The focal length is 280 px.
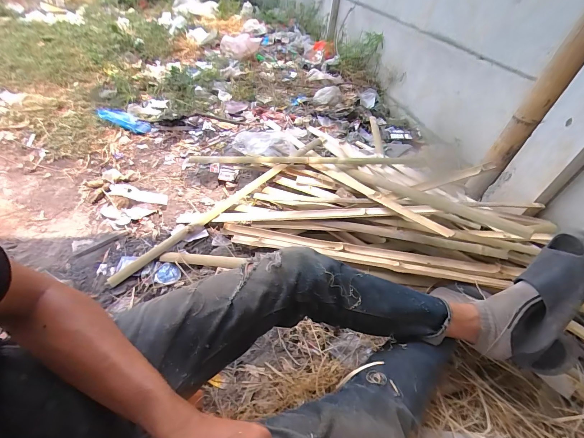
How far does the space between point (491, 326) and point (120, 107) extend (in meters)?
1.62

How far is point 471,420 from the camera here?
0.61m

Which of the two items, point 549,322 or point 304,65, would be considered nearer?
point 549,322

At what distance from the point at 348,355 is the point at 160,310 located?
1.473ft

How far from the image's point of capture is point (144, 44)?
5.510 feet

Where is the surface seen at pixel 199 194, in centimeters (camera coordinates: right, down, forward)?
(-35.1, -9.4, 106.3)

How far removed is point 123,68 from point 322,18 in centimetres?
160.1

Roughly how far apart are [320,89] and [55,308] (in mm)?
1638

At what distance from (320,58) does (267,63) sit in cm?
51.0

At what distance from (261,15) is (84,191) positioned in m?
2.17

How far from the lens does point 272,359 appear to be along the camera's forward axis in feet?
2.35

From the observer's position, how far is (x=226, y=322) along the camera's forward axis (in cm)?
46.8

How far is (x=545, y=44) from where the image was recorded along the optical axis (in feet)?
3.29

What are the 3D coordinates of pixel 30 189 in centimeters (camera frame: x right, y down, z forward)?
(-89.7, -10.0, 95.8)

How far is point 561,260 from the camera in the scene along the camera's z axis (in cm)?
55.4

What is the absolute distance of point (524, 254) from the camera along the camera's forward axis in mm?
773

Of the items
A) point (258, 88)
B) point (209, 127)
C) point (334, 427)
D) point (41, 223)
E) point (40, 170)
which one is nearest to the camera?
point (334, 427)

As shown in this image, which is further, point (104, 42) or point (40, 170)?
point (104, 42)

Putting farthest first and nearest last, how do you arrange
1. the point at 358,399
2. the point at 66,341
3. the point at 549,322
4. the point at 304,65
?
the point at 304,65 → the point at 549,322 → the point at 358,399 → the point at 66,341

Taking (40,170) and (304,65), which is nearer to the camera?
(40,170)

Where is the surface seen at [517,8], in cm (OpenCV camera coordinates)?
(83.4, -78.2, 103.5)

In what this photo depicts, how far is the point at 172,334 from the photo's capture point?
446 millimetres

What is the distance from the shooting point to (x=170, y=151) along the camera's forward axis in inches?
47.80
